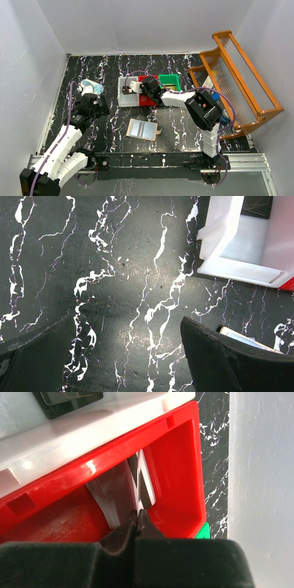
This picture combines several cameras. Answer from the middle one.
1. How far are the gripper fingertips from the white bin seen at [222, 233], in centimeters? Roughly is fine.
I estimate 15 centimeters.
